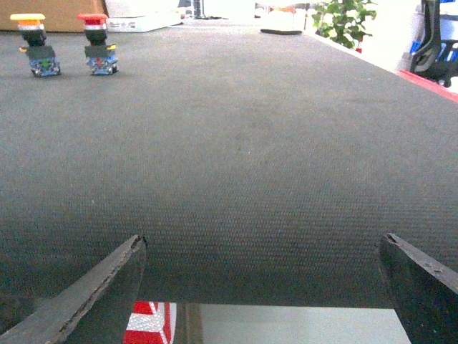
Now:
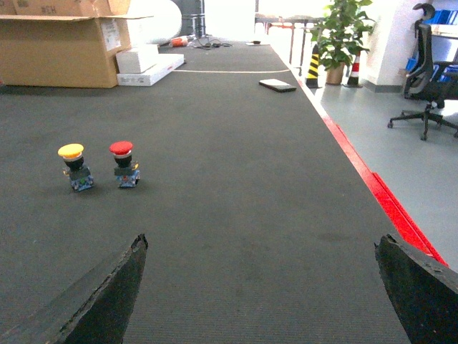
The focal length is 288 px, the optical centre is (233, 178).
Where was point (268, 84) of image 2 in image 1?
[271, 30]
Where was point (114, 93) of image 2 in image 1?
hidden
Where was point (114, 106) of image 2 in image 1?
hidden
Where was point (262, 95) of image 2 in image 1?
[264, 36]
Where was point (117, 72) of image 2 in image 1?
[106, 14]
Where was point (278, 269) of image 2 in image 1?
[294, 118]
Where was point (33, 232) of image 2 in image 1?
out of view
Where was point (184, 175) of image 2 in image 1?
[173, 70]
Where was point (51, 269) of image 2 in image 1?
out of view
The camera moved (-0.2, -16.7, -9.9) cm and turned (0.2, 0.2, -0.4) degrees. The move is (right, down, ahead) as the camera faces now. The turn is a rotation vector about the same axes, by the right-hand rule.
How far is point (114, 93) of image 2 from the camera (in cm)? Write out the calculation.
In image 1: hidden, so can't triangulate
Depth ≈ 107.0 cm
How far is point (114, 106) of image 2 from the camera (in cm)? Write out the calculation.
In image 1: hidden, so can't triangulate
Depth ≈ 93.9 cm
